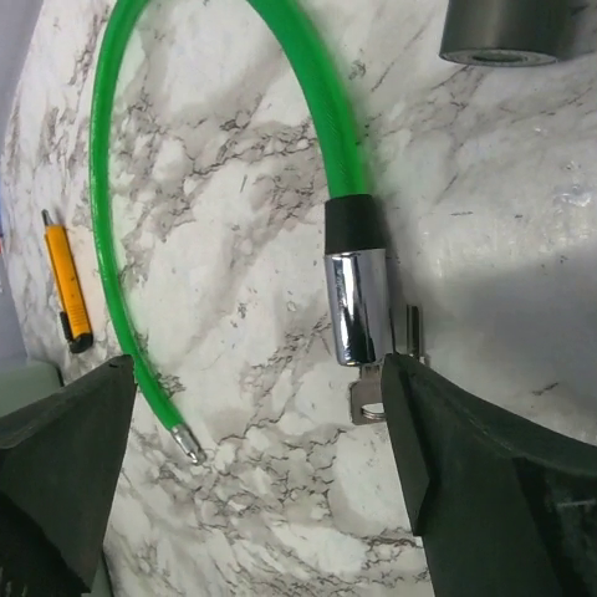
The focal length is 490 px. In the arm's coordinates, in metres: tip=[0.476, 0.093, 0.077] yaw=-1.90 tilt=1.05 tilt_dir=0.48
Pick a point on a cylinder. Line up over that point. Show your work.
Cylinder: pixel (485, 31)
Where the gripper would land: (343, 343)
Offset right in the image ≈ 0.048 m
Offset up in the image ≈ 0.087 m
Image right, in the arm's axes = (cos(yaw), sin(yaw)) = (cos(-1.90), sin(-1.90)) = (-0.323, -0.946)
Image up, in the arm's axes = (-sin(yaw), cos(yaw)) = (0.946, -0.323)
Move = offset right × image right + offset up × image up = 0.048 × (-0.323, -0.946) + 0.087 × (0.946, -0.323) = (0.067, -0.074) m
Goal = tip + move = (0.476, 0.093) + (0.067, -0.074) = (0.543, 0.019) m
Length of the move = √(0.067² + (-0.074)²) = 0.100 m
Lined up already (within 0.02 m)? 0.100 ≥ 0.02, so no
